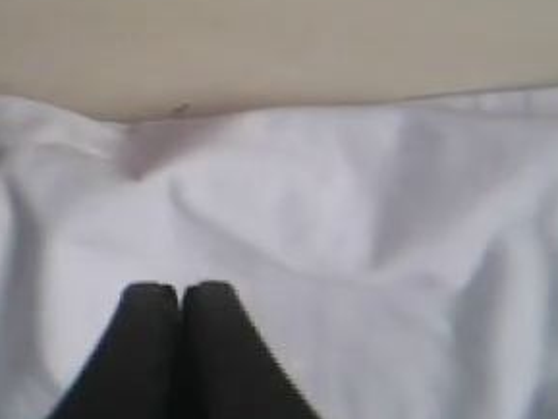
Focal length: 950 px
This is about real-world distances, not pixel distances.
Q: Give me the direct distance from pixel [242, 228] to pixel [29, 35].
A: Roughly 4 inches in a straight line.
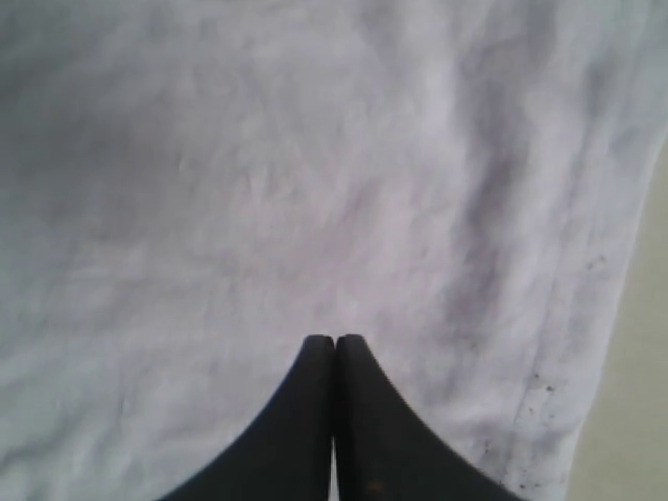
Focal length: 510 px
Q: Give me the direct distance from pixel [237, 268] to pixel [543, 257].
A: Roughly 4 inches in a straight line.
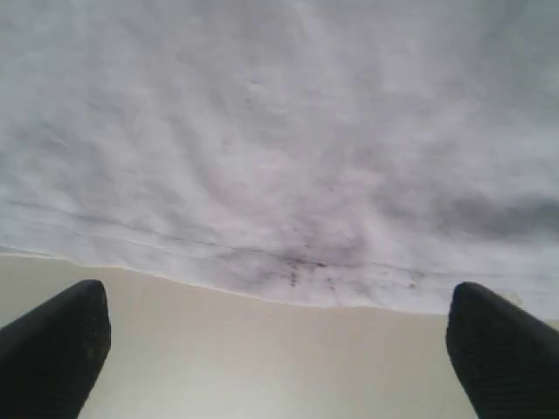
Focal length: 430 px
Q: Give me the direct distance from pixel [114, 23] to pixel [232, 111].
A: Roughly 2 inches in a straight line.
